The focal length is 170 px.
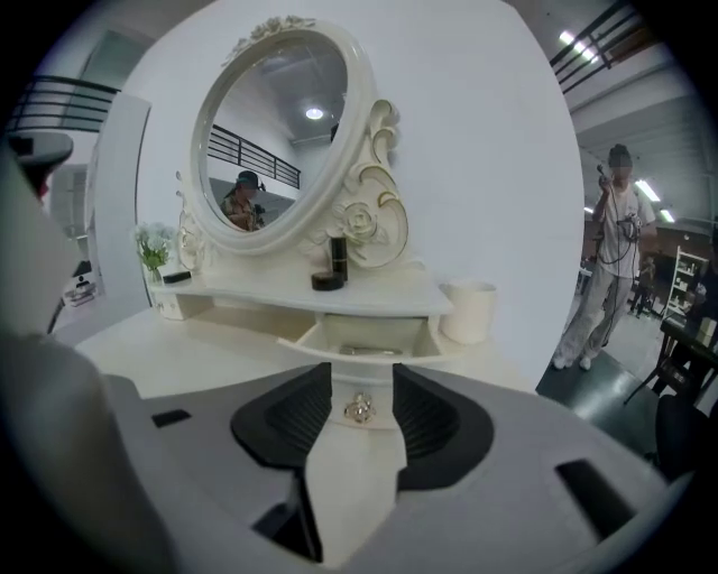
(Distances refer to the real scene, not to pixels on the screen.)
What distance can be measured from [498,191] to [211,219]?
677mm

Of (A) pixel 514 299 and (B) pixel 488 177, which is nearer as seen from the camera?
(B) pixel 488 177

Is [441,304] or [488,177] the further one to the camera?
[488,177]

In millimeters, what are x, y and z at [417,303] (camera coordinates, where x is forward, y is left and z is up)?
(202, -70, -24)

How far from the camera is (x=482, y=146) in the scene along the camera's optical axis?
0.779 feet

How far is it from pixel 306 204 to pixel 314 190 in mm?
31

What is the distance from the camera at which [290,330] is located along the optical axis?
313mm

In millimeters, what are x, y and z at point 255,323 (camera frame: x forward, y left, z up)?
(333, 234, -88)

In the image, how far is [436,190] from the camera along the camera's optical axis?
0.271m

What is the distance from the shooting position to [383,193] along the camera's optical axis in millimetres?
280

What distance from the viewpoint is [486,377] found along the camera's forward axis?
0.587 ft

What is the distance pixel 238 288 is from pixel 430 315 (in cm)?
31.2

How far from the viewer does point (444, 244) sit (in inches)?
11.86

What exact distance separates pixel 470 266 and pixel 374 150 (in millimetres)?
289

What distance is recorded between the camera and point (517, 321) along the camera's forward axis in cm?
33.6

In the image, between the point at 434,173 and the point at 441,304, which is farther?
the point at 434,173

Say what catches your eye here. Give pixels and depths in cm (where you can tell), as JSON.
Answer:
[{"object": "small drawer", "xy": [370, 338]}, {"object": "raised shelf", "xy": [259, 295], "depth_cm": 23.3}, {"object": "white cup", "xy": [469, 309], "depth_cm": 23.0}]

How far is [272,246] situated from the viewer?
13.00 inches
